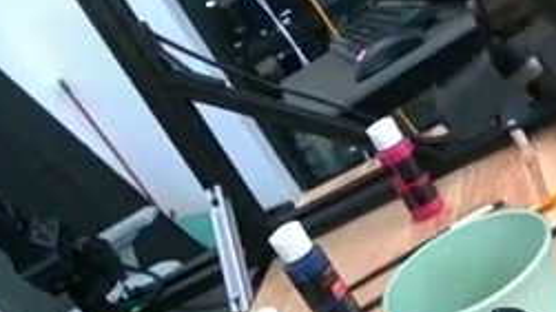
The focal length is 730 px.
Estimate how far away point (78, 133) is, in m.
3.45
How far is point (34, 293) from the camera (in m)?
1.46
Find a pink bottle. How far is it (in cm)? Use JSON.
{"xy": [415, 186], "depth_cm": 68.4}
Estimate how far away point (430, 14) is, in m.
1.25
